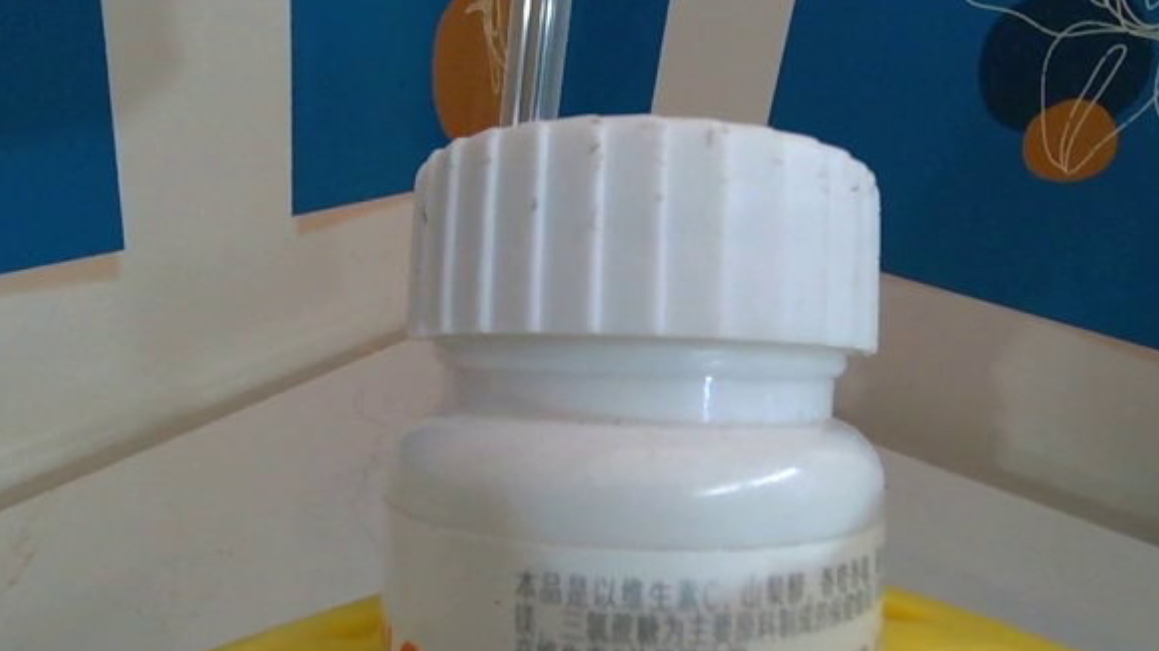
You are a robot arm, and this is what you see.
If the photo were read like a map with north at the top, which of the white bottle near (x=632, y=604) or the cap near (x=632, y=228) would be further north?
the cap
If the photo were a map with north at the top, would the cap near (x=632, y=228) be south of the white bottle near (x=632, y=604)?
no
